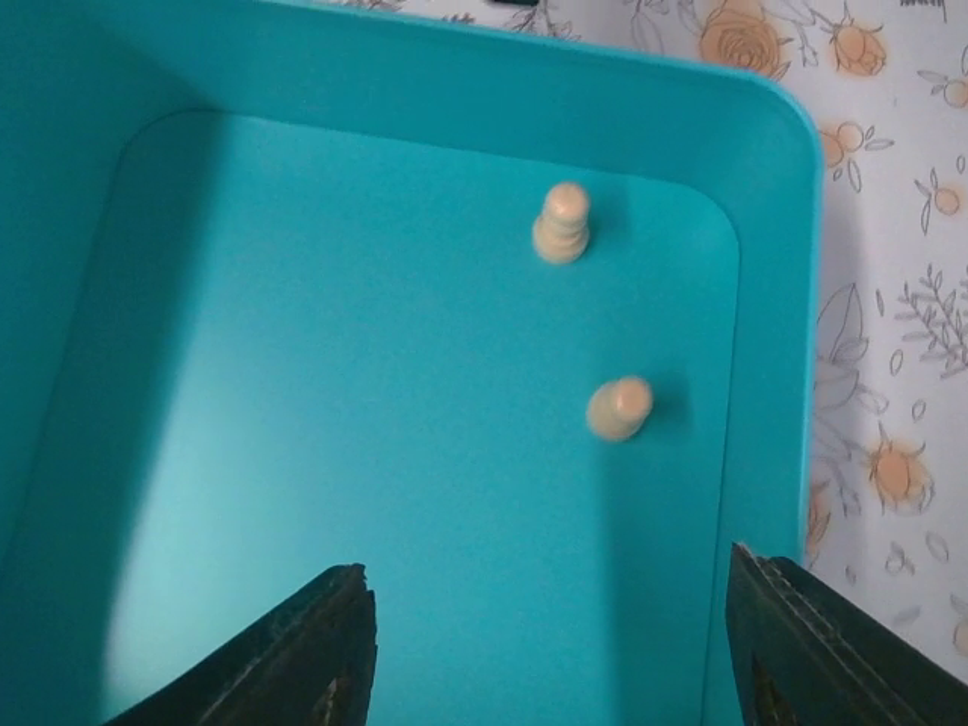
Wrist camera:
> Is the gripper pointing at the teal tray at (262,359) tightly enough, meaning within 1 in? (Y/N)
N
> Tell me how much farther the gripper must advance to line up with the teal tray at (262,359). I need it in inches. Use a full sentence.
The gripper's remaining advance to be level with the teal tray at (262,359) is 3.5 in.
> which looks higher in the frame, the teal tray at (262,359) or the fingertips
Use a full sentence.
The teal tray at (262,359) is higher in the frame.
